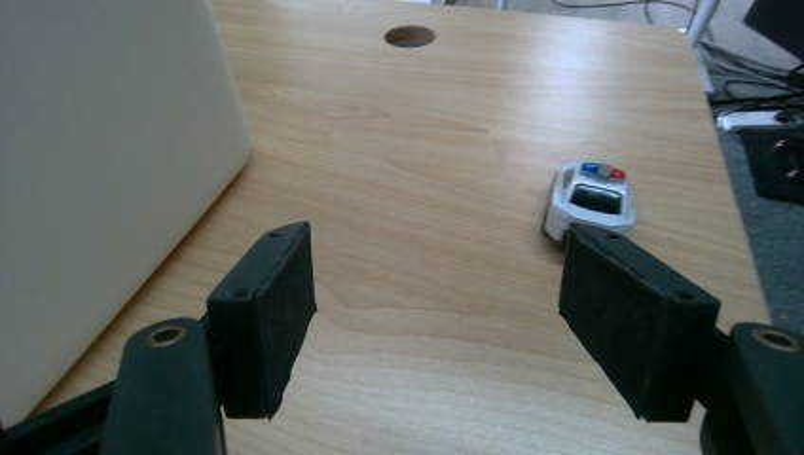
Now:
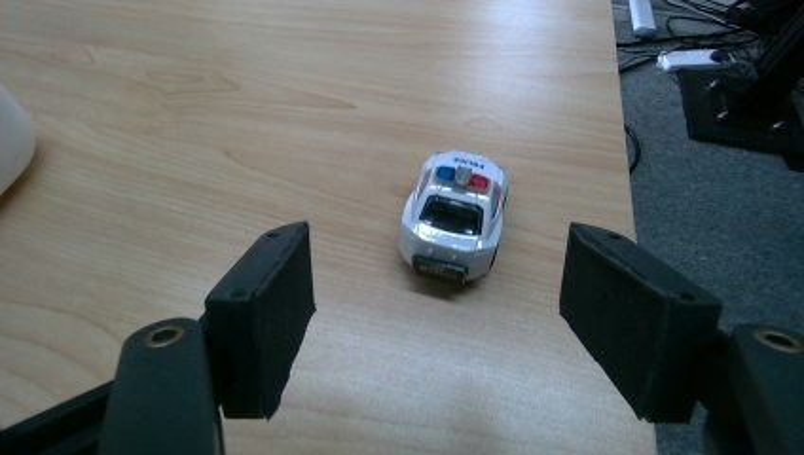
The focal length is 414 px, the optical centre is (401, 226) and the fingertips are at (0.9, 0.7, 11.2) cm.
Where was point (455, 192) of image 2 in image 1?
[598, 182]
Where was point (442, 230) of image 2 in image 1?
[590, 210]
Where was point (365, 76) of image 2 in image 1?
[490, 109]
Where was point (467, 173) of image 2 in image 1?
[607, 167]
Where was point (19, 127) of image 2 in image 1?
[246, 135]
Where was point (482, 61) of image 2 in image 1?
[587, 99]
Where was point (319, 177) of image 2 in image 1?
[466, 180]
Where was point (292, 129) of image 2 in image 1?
[438, 145]
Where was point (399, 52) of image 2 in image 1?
[515, 91]
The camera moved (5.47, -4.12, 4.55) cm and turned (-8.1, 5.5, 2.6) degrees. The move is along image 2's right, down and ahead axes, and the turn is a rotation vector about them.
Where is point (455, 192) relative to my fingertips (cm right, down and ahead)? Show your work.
Same point in image 1: (598, 182)
Lens distortion: small
With the camera's turn undone = (598, 182) rotated by (8.1, -5.5, -2.6) degrees = (552, 116)
Shift in x = 552 - 455 = 97 px
Pixels from centre = 552 - 401 = 151 px
Depth = (focal length · move right - pixels from centre · move ahead) / shift = (414 · 5.47 - 151 · 4.55) / 97 = (2264.58 - 687.05) / 97 = 1577.53 / 97 = 16.3 cm
Right of the camera = (x - centre x) · depth / focal length = (455 - 401) · 16.3 / 414 = 2.1 cm
Down from the camera = (y - centre y) · depth / focal length = (192 - 226) · 16.3 / 414 = -1.3 cm
From the fingertips = (right, down, depth) - fingertips = (2.1, -1.3, 16.3) - (0.9, 0.7, 11.2) = (1.2, -2.0, 5.1) cm
If I closed now, would that point be between the fingertips? no
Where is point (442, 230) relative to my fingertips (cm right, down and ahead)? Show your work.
Same point in image 1: (590, 210)
Lens distortion: small
With the camera's turn undone = (590, 210) rotated by (8.1, -5.5, -2.6) degrees = (544, 145)
Shift in x = 544 - 442 = 102 px
Pixels from centre = 544 - 401 = 143 px
Depth = (focal length · move right - pixels from centre · move ahead) / shift = (414 · 5.47 - 143 · 4.55) / 102 = (2264.58 - 650.65) / 102 = 1613.93 / 102 = 15.8 cm
Right of the camera = (x - centre x) · depth / focal length = (442 - 401) · 15.8 / 414 = 1.6 cm
Down from the camera = (y - centre y) · depth / focal length = (230 - 226) · 15.8 / 414 = 0.2 cm
From the fingertips = (right, down, depth) - fingertips = (1.6, 0.2, 15.8) - (0.9, 0.7, 11.2) = (0.7, -0.5, 4.6) cm
If I closed now, would that point be between the fingertips? no
